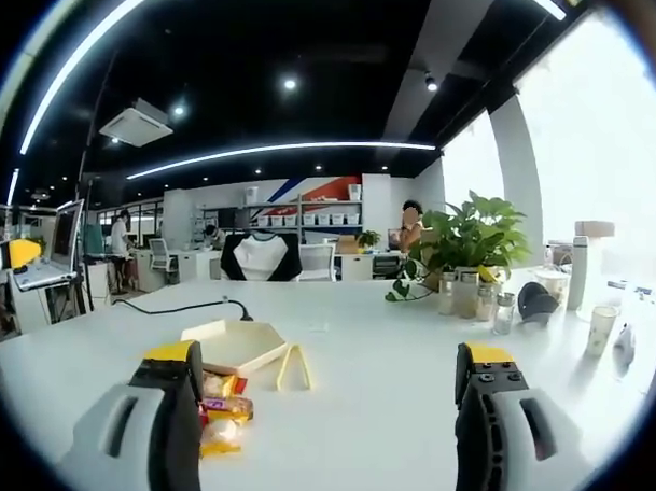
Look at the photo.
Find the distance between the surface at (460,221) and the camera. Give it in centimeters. It's 57.2 cm away.
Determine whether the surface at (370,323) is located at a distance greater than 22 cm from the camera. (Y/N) Y
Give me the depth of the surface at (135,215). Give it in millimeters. 4556 mm from the camera.
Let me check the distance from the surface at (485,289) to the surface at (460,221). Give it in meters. Looks like 0.209 m.
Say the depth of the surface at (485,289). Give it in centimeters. It's roughly 47.3 cm from the lens.
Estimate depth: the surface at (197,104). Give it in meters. Depth: 2.372 m.
